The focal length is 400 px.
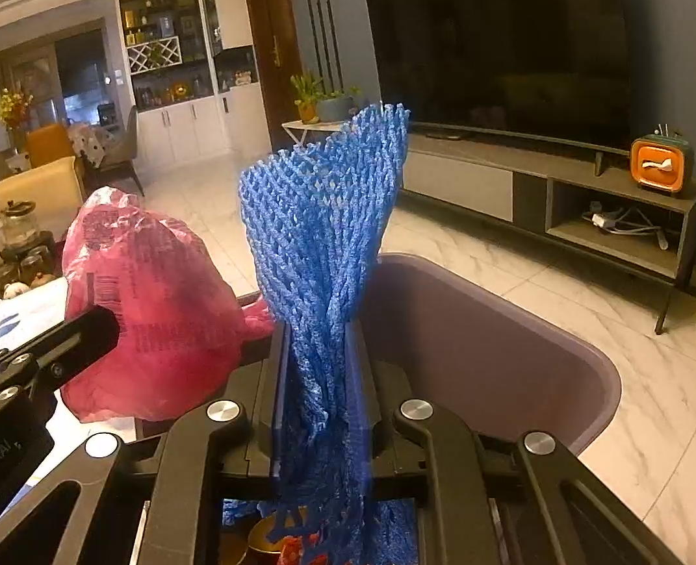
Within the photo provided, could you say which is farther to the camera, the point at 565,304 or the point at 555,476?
the point at 565,304

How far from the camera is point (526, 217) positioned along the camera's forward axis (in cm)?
132.5

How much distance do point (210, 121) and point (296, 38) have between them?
1.94 m

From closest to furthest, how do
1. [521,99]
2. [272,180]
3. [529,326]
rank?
[272,180] < [529,326] < [521,99]

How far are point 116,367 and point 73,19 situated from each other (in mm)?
5447

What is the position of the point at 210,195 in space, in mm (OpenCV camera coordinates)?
(-1108, -693, 3054)

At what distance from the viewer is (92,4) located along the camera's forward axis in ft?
10.67

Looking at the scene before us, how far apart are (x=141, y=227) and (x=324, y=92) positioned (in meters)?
3.13

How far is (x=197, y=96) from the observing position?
4.38 meters

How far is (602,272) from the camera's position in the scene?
130.9cm

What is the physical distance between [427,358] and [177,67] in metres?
5.11

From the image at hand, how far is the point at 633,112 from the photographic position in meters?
1.03

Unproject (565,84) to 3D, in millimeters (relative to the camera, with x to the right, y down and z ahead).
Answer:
(808, -686, 1172)

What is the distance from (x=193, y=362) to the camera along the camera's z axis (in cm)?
15.7

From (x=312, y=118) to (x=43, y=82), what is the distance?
146.67 inches

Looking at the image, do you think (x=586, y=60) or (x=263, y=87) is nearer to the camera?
(x=586, y=60)

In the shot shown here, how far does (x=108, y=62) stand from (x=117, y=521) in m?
5.35

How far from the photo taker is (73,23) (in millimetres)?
3247

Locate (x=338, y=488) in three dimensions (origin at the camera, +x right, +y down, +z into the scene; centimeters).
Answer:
(-0.2, 5.8, 10.3)

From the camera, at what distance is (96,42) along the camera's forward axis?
3.52 m

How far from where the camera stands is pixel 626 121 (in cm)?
102.5

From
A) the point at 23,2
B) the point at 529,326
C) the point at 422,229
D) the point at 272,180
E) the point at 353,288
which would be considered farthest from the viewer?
the point at 23,2

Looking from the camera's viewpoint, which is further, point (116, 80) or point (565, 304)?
point (116, 80)
